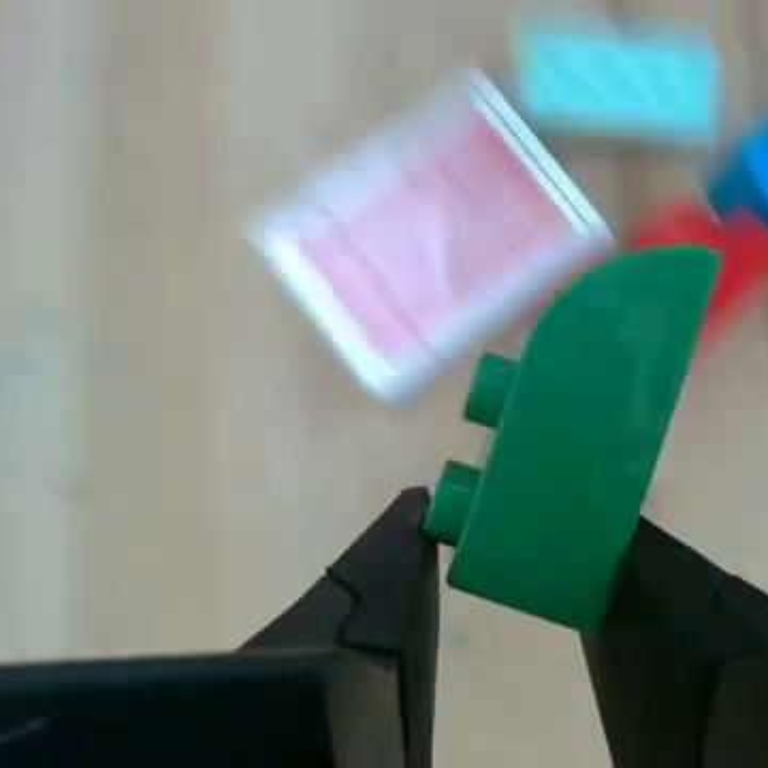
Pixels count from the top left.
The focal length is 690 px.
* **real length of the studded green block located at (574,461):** 43 mm.
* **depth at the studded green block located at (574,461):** 81 mm.
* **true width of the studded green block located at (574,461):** 23 mm.
